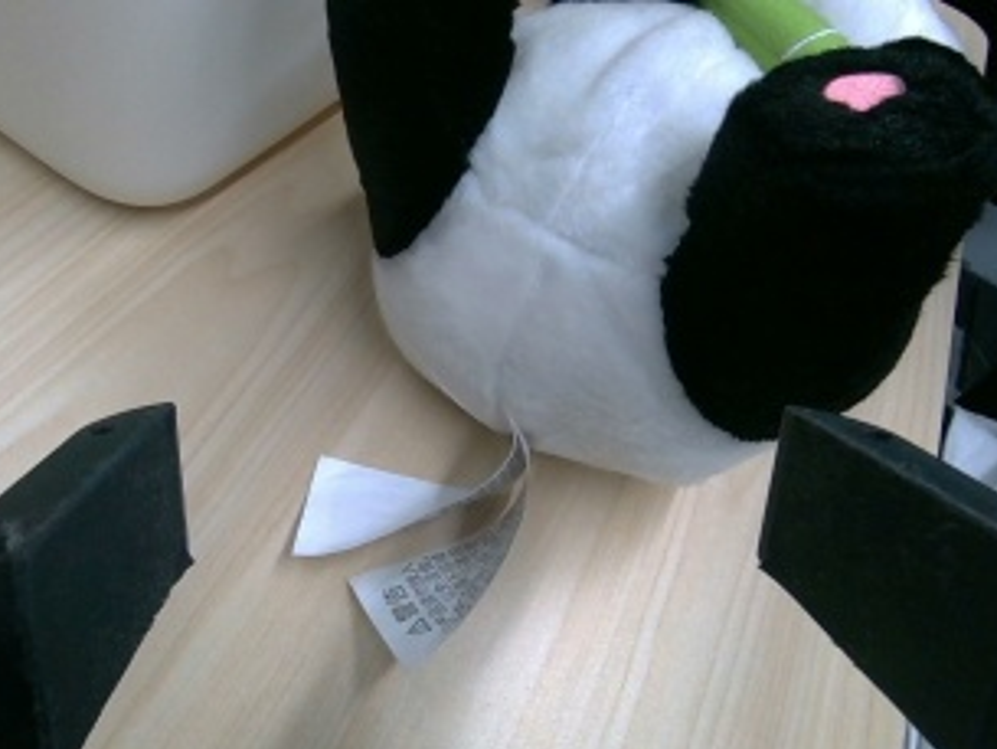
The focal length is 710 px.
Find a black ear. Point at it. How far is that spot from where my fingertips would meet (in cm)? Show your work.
Where the fingertips would meet: pixel (472, 439), depth ≈ 11.4 cm
Black ear: pixel (841, 191), depth ≈ 11.5 cm
Ahead = object depth − fingertip depth = 11.5 − 11.4 = 0.1 cm
Right of the fingertips ≈ 6.1 cm
Down from the fingertips ≈ -4.0 cm
Straight-line distance = √(ahead² + right² + down²) = √(0.1² + 6.1² + (-4.0)²) = 7.3 cm
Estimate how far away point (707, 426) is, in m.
0.165
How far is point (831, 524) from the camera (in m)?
0.083
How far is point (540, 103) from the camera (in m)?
0.161
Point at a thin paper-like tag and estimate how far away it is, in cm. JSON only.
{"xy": [420, 596], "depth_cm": 19.3}
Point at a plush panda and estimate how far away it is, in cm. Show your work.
Pixel: (678, 181)
Edges: (374, 242), (956, 242)
Apparent size = 956 − 374 = 582 px
Real size ≈ 12.6 cm
Depth = focal length × real size ÷ apparent size = 710 × 12.6 ÷ 582 = 15.4 cm
